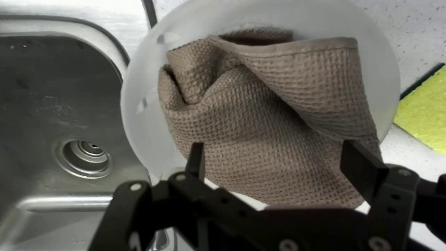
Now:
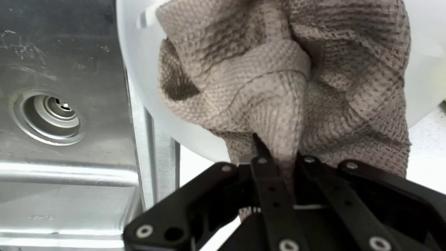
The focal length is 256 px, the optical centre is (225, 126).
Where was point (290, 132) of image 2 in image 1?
moved
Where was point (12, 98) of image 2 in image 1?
[54, 145]
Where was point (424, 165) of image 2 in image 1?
hidden
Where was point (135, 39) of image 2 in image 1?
[134, 123]
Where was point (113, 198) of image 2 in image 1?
hidden
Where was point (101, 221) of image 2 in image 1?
hidden
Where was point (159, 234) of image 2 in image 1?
on the gripper
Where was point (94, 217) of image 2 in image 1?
hidden
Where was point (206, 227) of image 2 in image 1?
on the gripper
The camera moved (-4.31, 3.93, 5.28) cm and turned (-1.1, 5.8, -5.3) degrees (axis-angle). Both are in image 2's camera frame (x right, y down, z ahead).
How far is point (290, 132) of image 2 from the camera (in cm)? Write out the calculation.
In image 1: it moved, so can't triangulate
Depth ≈ 12.6 cm
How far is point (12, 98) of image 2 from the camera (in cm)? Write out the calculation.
In image 1: (54, 145)
Lens distortion: small
Corrected for the turn = (54, 145) rotated by (1.1, -5.8, 5.3) degrees = (13, 123)
Shift in y = 123 - 98 = 25 px
Pixels from centre = 123 - 126 = -3 px
Depth = (focal length × move down - pixels from centre × move ahead) / shift = (256 × 3.93 - (-3) × 5.28) / 25 = (1006.08 - (-15.84)) / 25 = 1021.92 / 25 = 40.9 cm
